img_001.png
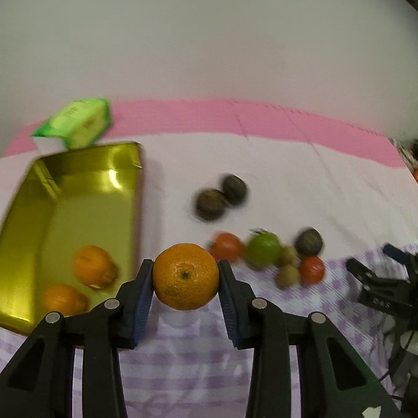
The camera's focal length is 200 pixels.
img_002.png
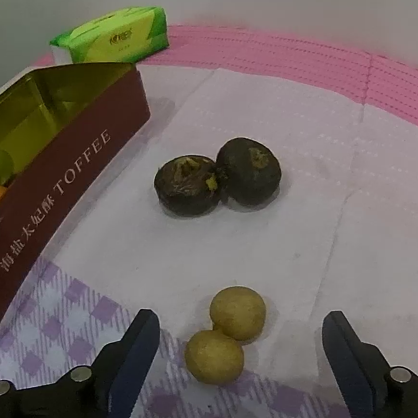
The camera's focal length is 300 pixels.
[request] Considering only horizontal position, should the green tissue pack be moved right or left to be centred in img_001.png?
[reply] right
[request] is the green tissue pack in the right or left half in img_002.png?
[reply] left
